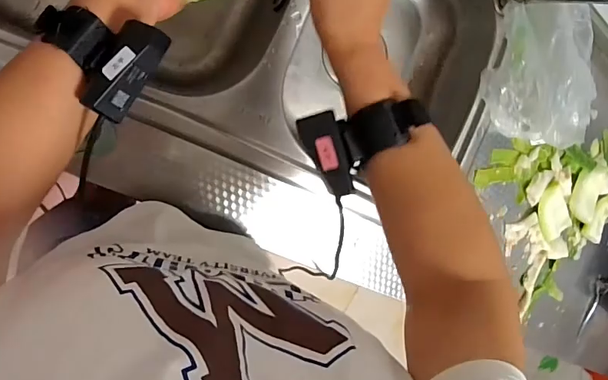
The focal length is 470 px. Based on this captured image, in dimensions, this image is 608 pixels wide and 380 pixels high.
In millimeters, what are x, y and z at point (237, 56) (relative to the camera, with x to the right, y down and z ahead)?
(-89, -187, 639)

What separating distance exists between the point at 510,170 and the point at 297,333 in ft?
1.660

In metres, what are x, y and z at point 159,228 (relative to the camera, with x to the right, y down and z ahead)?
(-0.135, 0.037, 0.428)

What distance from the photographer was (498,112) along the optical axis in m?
0.589

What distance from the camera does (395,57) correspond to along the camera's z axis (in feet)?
2.332

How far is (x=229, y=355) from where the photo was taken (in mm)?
239

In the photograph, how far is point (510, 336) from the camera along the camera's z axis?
302 millimetres

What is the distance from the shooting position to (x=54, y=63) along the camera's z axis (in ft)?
0.920

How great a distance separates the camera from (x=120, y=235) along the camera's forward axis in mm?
407

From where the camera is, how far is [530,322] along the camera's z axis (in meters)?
0.745

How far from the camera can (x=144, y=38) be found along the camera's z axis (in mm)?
292

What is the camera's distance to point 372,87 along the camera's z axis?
0.351m

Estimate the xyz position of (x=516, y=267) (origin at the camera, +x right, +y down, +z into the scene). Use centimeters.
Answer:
(35.2, 11.9, 70.6)
